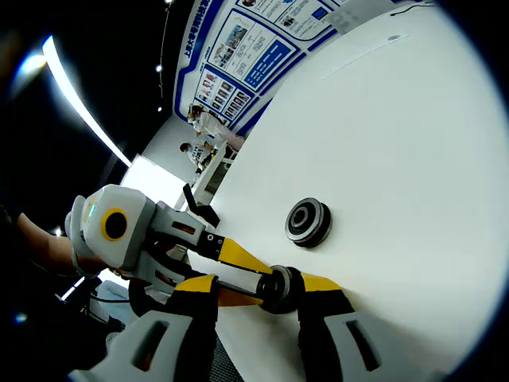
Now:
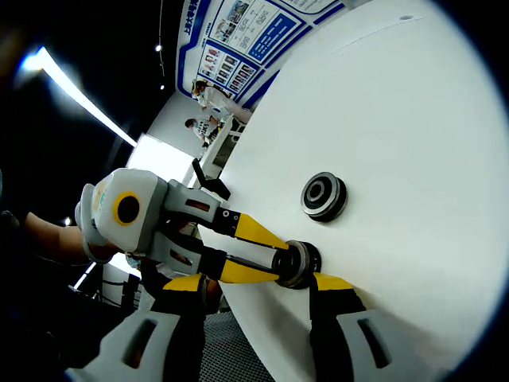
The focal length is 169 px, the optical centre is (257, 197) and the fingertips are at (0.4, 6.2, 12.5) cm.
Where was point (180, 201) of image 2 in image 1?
[166, 223]
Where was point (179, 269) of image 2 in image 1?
[164, 290]
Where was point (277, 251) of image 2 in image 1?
[261, 277]
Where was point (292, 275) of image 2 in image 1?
[276, 299]
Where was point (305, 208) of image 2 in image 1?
[289, 234]
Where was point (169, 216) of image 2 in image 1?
[157, 237]
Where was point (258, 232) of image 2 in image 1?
[241, 257]
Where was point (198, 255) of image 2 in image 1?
[181, 276]
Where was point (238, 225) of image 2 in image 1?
[222, 249]
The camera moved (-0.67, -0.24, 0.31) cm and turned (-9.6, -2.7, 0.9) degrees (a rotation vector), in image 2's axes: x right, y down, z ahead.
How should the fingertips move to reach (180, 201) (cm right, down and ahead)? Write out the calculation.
In image 1: (166, 223)
Lens distortion: too large to triangulate
Estimated depth ~ 14.8 cm
Right of the camera ~ -7.3 cm
Down from the camera ~ 0.4 cm
From the fingertips = (right, down, depth) - fingertips = (-7.3, 0.4, 14.8) - (0.4, 6.2, 12.5) = (-7.7, -5.8, 2.3) cm
Between the fingers? no
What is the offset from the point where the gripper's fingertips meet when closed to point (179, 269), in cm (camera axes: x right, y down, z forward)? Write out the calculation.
In image 1: (164, 290)
Lens distortion: too large to triangulate
Estimated depth ~ 13.1 cm
Right of the camera ~ -7.1 cm
Down from the camera ~ 6.5 cm
From the fingertips = (right, down, depth) - fingertips = (-7.1, 6.5, 13.1) - (0.4, 6.2, 12.5) = (-7.5, 0.3, 0.6) cm
Between the fingers? no
